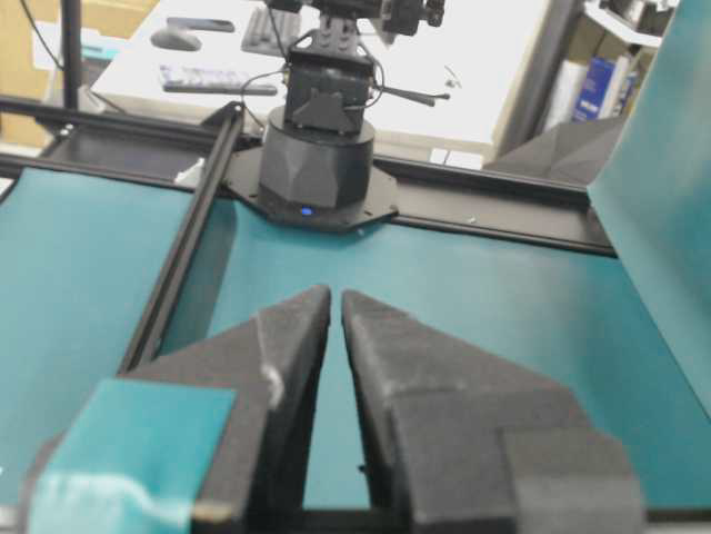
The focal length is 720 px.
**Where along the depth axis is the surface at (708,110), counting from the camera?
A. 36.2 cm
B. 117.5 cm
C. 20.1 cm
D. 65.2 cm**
D

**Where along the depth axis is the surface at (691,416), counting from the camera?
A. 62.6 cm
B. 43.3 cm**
A

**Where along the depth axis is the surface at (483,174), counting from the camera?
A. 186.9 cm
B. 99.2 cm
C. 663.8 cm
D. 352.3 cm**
B

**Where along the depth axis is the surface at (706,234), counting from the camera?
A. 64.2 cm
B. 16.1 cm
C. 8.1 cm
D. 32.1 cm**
A

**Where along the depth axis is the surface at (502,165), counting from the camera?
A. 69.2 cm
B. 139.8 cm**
B

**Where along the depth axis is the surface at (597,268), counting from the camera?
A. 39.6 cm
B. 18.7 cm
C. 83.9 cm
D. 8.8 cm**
C

